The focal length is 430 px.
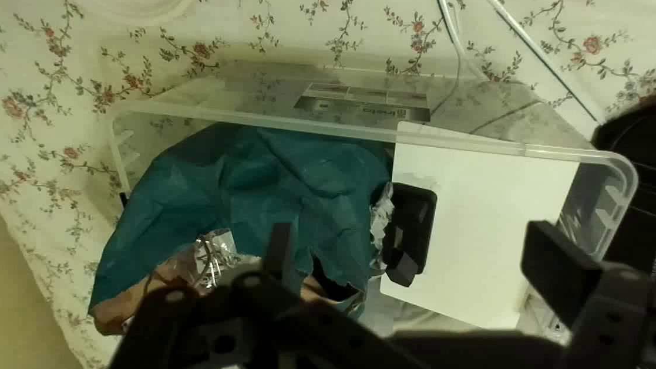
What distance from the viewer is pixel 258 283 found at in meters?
0.115

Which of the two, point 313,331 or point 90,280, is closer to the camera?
point 313,331

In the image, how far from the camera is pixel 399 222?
1.779ft

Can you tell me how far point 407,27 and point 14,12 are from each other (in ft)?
1.982

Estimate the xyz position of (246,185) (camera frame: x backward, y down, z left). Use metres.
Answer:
(-0.411, 0.001, 0.077)

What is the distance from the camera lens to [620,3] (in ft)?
1.777

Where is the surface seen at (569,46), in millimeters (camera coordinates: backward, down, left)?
(-576, -186, -324)

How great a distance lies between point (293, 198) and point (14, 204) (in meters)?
0.775

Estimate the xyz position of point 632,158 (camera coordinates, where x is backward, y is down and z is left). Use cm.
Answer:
(-58.6, -3.5, -41.6)

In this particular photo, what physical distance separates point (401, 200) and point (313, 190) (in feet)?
0.425

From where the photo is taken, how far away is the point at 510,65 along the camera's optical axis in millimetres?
602

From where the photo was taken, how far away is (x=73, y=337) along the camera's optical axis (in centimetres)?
109.0

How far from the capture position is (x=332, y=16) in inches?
23.82

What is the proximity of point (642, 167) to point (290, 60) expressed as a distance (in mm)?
509

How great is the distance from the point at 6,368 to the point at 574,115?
47.03 inches

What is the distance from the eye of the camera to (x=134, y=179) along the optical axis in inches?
20.72

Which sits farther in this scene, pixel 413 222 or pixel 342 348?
pixel 413 222

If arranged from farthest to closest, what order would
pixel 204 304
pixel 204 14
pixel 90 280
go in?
pixel 90 280 → pixel 204 14 → pixel 204 304

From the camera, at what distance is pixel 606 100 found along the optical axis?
0.603 metres

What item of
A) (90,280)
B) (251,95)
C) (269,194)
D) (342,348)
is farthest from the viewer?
(90,280)

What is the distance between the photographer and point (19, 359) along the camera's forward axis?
95.5 centimetres

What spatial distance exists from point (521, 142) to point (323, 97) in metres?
0.225

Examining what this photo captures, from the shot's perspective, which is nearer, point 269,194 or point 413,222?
point 269,194
